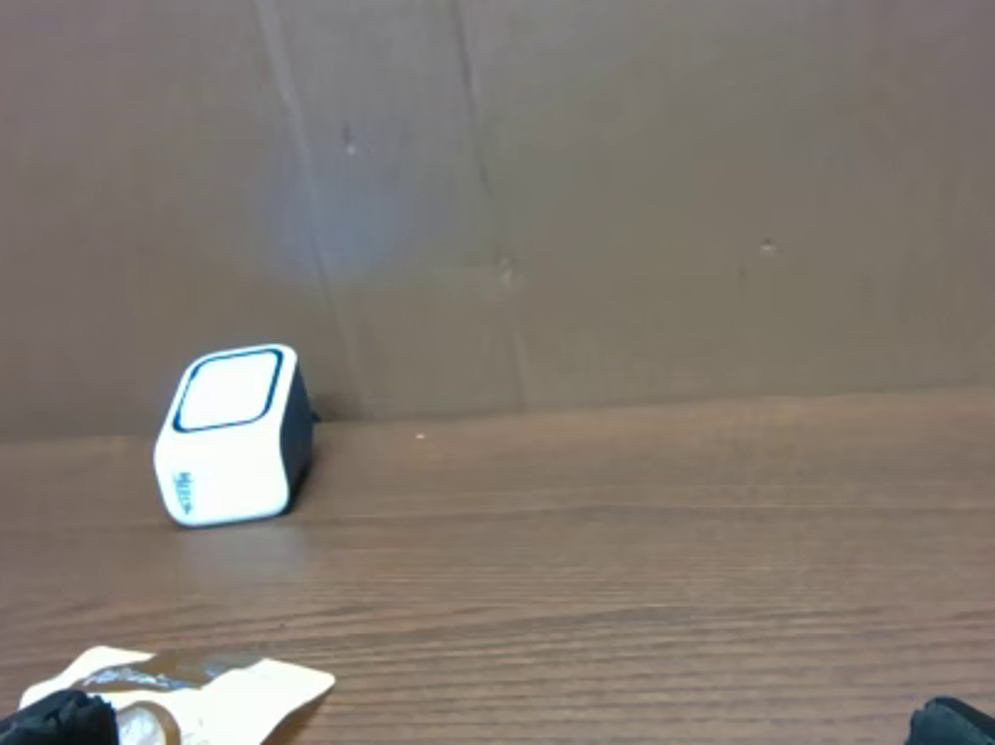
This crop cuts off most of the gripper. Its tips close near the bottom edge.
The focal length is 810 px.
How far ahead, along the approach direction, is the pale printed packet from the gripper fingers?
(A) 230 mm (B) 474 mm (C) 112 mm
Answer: (A) 230 mm
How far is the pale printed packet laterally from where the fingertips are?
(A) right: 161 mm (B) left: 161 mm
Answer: (B) left: 161 mm
